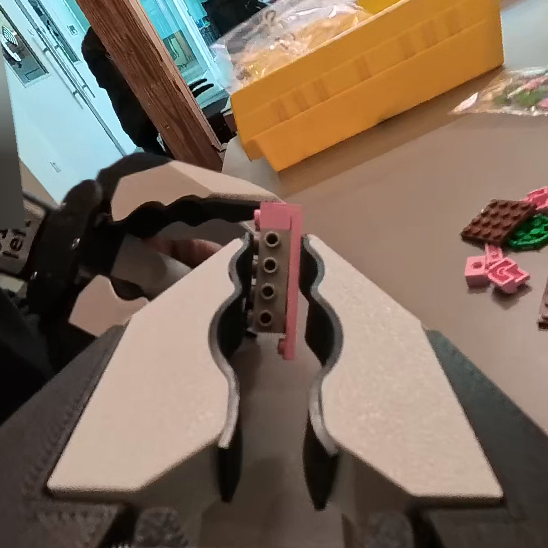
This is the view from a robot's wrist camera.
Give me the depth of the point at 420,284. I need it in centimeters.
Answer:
around 26.6 cm
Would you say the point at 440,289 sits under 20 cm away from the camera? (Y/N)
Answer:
N
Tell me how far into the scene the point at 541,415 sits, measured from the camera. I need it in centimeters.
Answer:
around 17.4 cm
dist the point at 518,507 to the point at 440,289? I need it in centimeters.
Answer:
around 20.4 cm
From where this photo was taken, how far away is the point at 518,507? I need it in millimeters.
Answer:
around 61 mm
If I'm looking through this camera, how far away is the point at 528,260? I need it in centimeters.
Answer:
around 24.1 cm
